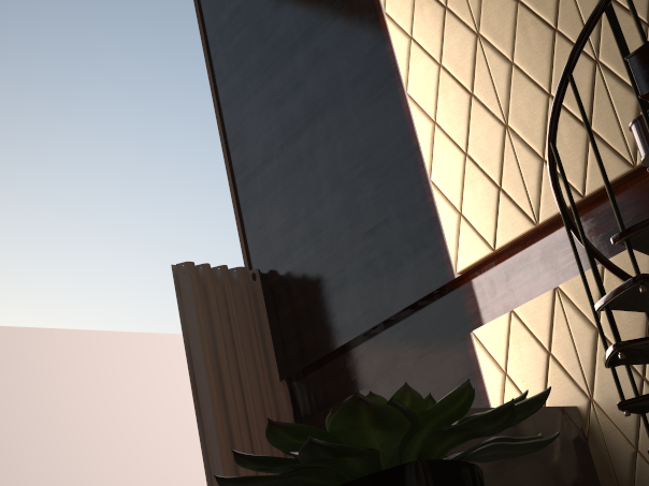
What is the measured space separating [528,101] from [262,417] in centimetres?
270

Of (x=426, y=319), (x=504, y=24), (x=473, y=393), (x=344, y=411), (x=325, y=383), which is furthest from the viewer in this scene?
(x=325, y=383)

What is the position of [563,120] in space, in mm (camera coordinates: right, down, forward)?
(1190, -608, 4746)

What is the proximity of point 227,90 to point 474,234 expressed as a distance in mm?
2874

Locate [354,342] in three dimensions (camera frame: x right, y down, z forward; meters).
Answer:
(0.19, 0.63, 5.95)

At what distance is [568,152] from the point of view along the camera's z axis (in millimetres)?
4694

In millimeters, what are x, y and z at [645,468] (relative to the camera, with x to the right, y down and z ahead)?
(1437, 1009, 4168)

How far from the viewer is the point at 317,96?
6.40 metres

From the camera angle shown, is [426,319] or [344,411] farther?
[426,319]

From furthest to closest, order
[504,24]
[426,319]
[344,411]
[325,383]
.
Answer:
[325,383] → [426,319] → [504,24] → [344,411]

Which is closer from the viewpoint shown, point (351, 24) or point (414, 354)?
point (414, 354)

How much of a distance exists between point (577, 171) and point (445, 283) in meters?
1.04

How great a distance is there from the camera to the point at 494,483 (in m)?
3.92

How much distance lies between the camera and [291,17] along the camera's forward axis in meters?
6.72

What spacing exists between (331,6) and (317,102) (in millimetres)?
627

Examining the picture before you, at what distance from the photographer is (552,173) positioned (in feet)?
12.1

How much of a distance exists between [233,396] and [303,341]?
578 millimetres

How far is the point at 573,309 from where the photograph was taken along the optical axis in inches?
180

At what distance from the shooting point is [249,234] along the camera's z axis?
270 inches

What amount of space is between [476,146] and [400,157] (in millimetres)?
640

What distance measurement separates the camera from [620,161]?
446cm

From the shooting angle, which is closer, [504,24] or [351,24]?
[504,24]

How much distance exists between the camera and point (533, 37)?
16.3ft
